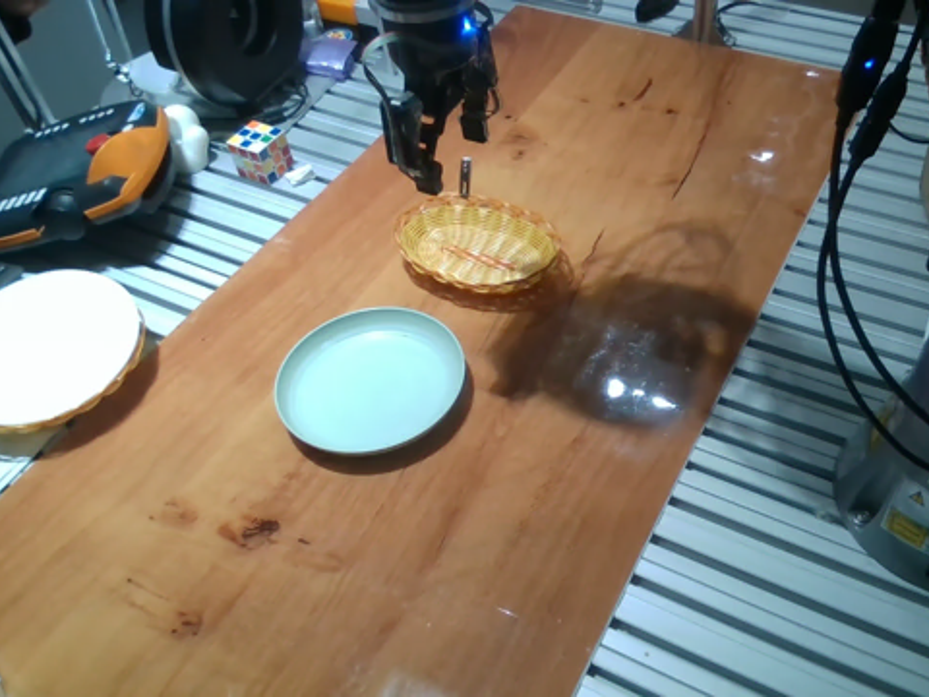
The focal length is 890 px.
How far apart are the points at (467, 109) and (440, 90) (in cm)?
8.7
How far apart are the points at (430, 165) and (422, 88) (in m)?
0.07
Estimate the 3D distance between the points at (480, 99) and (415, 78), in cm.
10.1
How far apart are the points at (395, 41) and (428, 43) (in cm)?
2.9
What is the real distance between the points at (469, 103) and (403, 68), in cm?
11.3
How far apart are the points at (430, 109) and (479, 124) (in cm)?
9.8
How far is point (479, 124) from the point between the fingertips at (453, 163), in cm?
4.6
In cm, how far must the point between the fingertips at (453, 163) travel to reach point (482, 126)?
4.6
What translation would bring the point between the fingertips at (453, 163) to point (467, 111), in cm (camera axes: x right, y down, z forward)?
1.2, -5.0, 0.4
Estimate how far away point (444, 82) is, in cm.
75.2
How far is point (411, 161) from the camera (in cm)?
74.4
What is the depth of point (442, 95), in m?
0.75
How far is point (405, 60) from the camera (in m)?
0.72
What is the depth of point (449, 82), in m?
0.76
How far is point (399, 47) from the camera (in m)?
0.71
